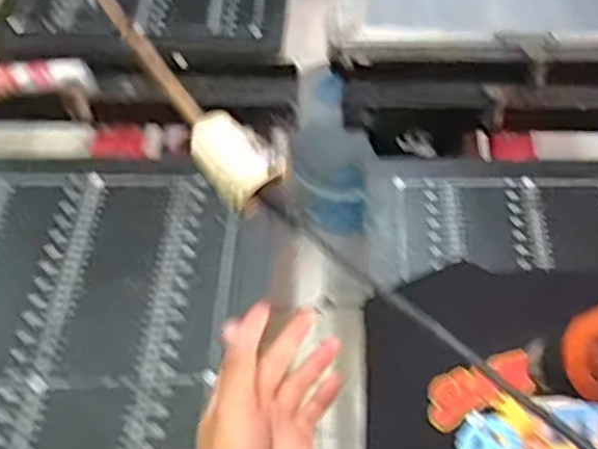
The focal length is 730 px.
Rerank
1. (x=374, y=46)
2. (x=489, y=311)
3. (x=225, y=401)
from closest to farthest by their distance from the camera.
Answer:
(x=225, y=401) → (x=489, y=311) → (x=374, y=46)

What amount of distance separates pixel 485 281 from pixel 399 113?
299mm

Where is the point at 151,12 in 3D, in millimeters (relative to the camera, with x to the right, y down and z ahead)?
(-213, -317, 1145)

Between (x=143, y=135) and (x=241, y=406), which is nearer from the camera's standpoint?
(x=241, y=406)

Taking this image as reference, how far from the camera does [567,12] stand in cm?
122.4

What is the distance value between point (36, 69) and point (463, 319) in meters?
0.633

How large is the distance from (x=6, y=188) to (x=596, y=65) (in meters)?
0.751

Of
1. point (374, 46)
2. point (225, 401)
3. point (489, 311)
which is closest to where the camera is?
point (225, 401)

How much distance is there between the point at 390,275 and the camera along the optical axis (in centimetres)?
80.9

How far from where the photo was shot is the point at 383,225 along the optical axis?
0.860 metres

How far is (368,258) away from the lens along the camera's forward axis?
32.41 inches

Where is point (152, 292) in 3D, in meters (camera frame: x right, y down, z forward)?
(-0.150, 0.071, 0.829)

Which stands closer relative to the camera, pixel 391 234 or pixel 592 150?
pixel 391 234

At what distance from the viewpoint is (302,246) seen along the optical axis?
2.835ft

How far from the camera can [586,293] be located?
2.595 ft

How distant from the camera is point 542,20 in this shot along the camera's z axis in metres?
1.244

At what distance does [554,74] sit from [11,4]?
0.794 metres

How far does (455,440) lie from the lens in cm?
69.4

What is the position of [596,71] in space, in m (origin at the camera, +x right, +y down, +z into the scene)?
(0.408, -0.211, 0.942)

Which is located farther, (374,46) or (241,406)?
(374,46)

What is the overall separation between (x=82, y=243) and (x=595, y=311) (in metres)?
0.610

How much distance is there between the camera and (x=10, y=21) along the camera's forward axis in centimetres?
113.3

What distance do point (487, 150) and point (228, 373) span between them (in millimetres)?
654
